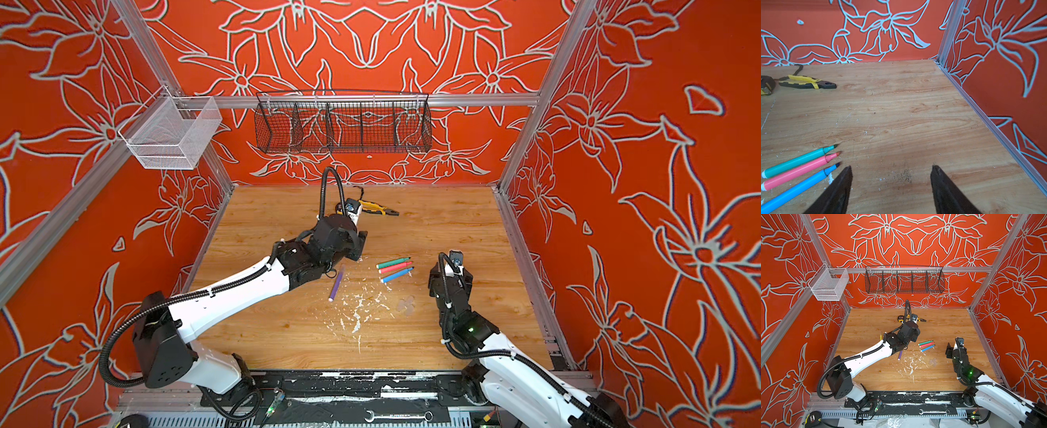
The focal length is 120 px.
Tell which is farther away: the blue pen at (794, 188) or point (1002, 82). Tell me briefly.
Probably point (1002, 82).
I need to know: is point (916, 62) over 90 cm from the camera?
No
Which is farther out, point (893, 78) or point (814, 144)? Tell me briefly.
It's point (893, 78).
Say how far point (795, 140) is from the blue pen at (794, 188). Give it in cm. Tell me briefly.
Roughly 10.5 cm in a straight line.
